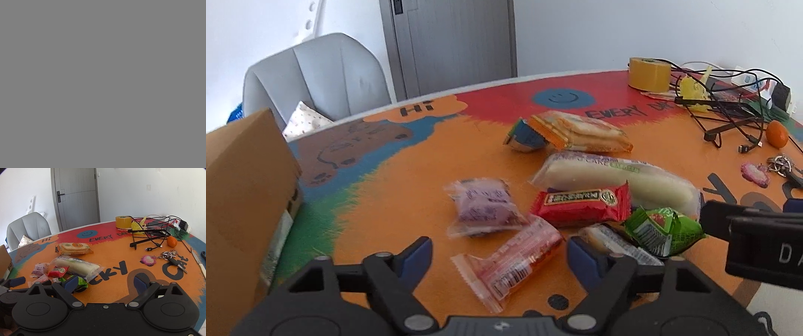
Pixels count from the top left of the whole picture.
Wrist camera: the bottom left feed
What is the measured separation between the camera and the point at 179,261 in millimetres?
233

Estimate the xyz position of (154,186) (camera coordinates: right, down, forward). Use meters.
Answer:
(0.393, -0.530, 0.563)

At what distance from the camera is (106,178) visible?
3.871ft

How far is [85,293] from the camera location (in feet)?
0.590

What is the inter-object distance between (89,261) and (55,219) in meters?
1.792

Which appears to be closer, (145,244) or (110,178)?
(145,244)

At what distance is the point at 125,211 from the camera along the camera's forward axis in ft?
3.539

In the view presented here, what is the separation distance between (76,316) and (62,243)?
252 mm

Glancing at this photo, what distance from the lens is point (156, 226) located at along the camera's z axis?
1.368 ft

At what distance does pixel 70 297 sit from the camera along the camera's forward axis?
0.063 m

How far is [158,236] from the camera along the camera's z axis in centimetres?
34.9

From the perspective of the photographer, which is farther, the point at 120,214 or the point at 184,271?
the point at 120,214

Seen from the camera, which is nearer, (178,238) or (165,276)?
(165,276)

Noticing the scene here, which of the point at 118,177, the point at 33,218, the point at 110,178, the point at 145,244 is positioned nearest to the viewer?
the point at 145,244

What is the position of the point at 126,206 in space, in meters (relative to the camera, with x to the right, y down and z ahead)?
(0.241, -0.553, 1.031)

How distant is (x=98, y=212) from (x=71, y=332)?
2.099m

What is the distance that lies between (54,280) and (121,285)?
14.6 cm

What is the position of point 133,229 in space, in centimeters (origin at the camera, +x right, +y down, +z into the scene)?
(12.2, -10.2, 40.1)

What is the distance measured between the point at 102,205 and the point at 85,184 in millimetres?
564

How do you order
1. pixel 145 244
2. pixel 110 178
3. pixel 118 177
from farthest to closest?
pixel 110 178
pixel 118 177
pixel 145 244

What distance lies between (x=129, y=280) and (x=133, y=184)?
38.01 inches

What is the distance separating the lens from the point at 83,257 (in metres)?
0.284

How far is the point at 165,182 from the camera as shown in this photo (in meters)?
0.450
